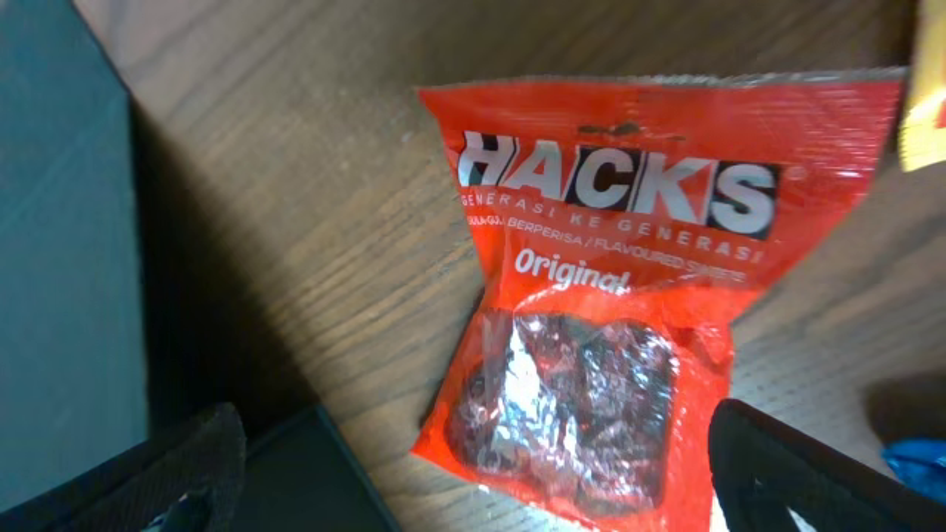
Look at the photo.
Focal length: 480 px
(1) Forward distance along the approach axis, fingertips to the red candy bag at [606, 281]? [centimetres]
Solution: 4.9 centimetres or so.
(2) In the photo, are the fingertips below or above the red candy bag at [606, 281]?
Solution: The fingertips appear below the red candy bag at [606, 281] in the photo.
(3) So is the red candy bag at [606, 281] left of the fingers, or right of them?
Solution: For the red candy bag at [606, 281], it's right.
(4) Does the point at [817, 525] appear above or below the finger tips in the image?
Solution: The point at [817, 525] appears below the finger tips in the image.
